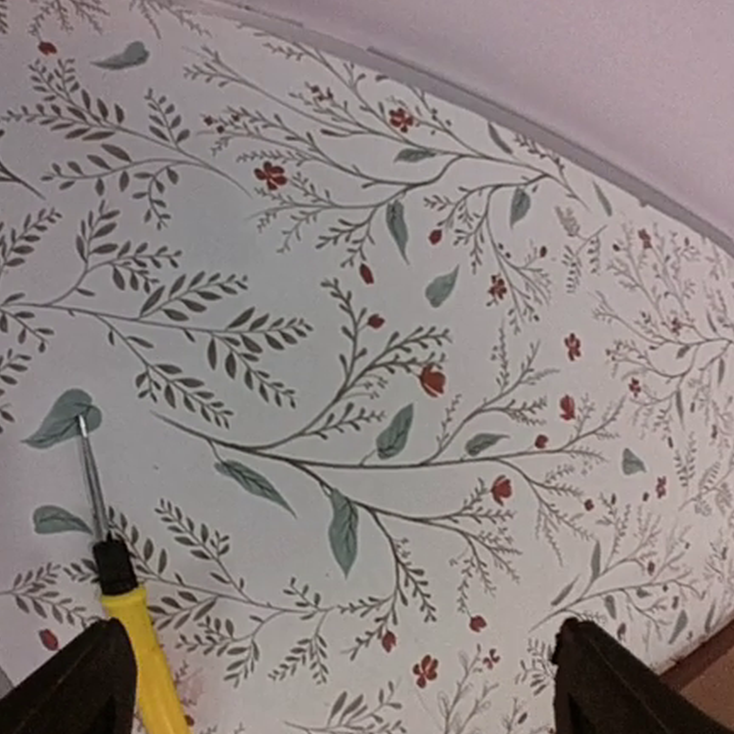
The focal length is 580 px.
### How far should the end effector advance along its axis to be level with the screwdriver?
Approximately 0.075 meters

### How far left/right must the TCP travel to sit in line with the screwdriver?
0.082 meters to the left

